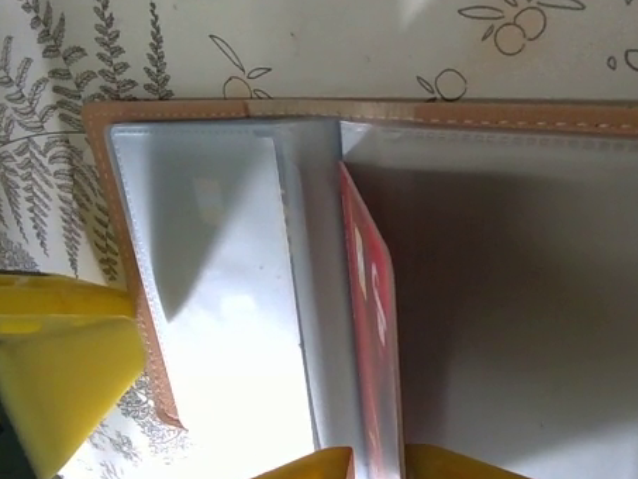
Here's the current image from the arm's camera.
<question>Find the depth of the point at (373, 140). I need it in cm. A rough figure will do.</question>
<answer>about 11 centimetres</answer>
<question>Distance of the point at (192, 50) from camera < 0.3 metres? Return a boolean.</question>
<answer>true</answer>
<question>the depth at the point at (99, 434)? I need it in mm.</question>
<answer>about 249 millimetres</answer>
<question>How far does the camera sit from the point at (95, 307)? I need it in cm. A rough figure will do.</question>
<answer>about 18 centimetres</answer>
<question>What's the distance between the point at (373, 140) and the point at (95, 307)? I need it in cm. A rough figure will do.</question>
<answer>about 11 centimetres</answer>
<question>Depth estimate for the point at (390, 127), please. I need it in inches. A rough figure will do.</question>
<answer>about 4 inches</answer>
